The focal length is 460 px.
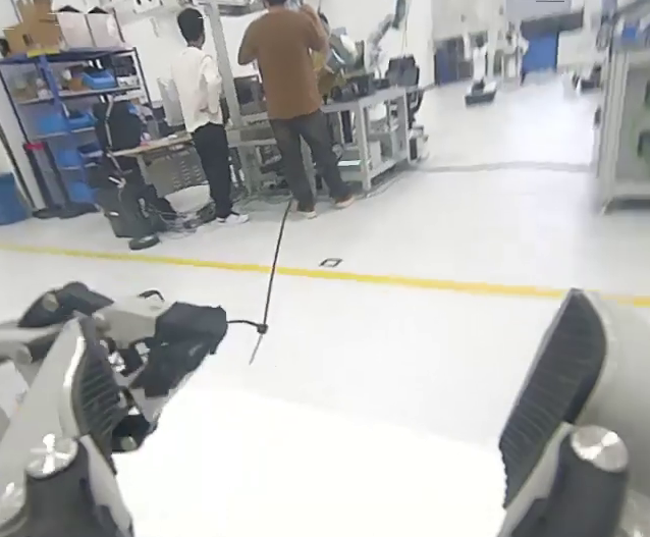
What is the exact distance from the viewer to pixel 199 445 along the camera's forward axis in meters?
0.58

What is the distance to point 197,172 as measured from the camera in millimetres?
4169

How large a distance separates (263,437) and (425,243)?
7.920 feet

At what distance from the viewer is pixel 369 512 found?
17.98 inches

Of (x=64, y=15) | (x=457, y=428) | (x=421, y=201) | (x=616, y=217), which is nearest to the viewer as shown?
(x=457, y=428)

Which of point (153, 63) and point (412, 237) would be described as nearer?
point (412, 237)

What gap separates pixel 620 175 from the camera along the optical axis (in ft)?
9.33

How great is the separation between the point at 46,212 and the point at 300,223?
3003 mm

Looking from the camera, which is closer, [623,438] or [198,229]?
[623,438]

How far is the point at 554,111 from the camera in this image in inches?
218.63

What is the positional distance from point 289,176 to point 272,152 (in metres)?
0.79

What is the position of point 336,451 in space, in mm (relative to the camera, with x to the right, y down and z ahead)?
(13, 225, 544)

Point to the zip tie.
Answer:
[271,274]

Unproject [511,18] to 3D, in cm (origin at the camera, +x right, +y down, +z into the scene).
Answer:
(234.8, -313.0, 594.7)

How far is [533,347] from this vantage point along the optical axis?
174.2cm

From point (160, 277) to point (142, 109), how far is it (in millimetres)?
2233

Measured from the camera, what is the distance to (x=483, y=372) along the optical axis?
65.27 inches

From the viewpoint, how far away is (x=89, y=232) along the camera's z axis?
411.3cm
